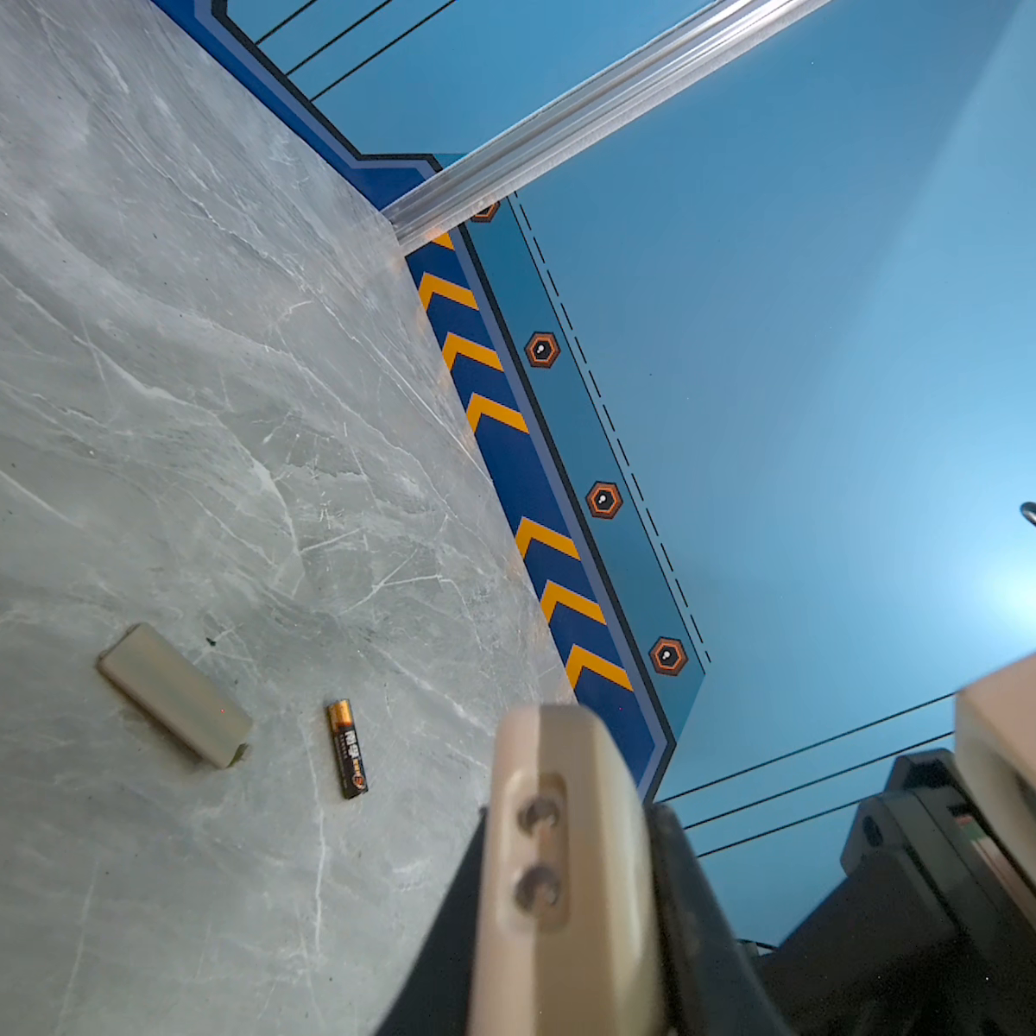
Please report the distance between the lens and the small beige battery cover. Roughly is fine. around 21 cm
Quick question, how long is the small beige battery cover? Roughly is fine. around 6 cm
